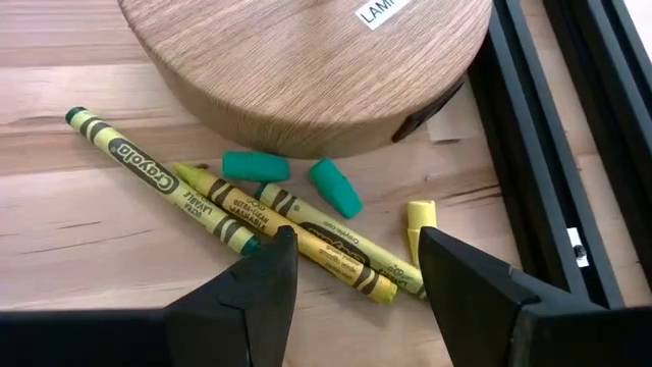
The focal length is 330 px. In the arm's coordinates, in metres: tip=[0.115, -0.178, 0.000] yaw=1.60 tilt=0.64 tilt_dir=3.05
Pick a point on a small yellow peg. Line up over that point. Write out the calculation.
Small yellow peg: pixel (422, 213)
Where the gripper would land: (357, 243)
Error right in the picture ≈ 0.025 m
Error up in the picture ≈ 0.011 m
Picture right, in the arm's axes = (cos(yaw), sin(yaw)) = (cos(1.60), sin(1.60)) = (-0.029, 1.000)
Picture up, in the arm's axes = (-sin(yaw), cos(yaw)) = (-1.000, -0.029)
Move = error right × picture right + error up × picture up = 0.025 × (-0.029, 1.000) + 0.011 × (-1.000, -0.029) = (-0.012, 0.025) m
Goal = tip + move = (0.115, -0.178) + (-0.012, 0.025) = (0.103, -0.153) m
Length of the move = √((-0.012)² + 0.025²) = 0.028 m
Lined up already (within 0.02 m)? 0.028 ≥ 0.02, so no
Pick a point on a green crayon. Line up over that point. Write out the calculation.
Green crayon: pixel (128, 153)
Where the gripper would land: (357, 243)
Error right in the picture ≈ -0.084 m
Error up in the picture ≈ 0.031 m
Picture right, in the arm's axes = (cos(yaw), sin(yaw)) = (cos(1.60), sin(1.60)) = (-0.029, 1.000)
Picture up, in the arm's axes = (-sin(yaw), cos(yaw)) = (-1.000, -0.029)
Move = error right × picture right + error up × picture up = -0.084 × (-0.029, 1.000) + 0.031 × (-1.000, -0.029) = (-0.029, -0.085) m
Goal = tip + move = (0.115, -0.178) + (-0.029, -0.085) = (0.086, -0.263) m
Length of the move = √((-0.029)² + (-0.085)²) = 0.090 m
Lined up already (within 0.02 m)? 0.090 ≥ 0.02, so no
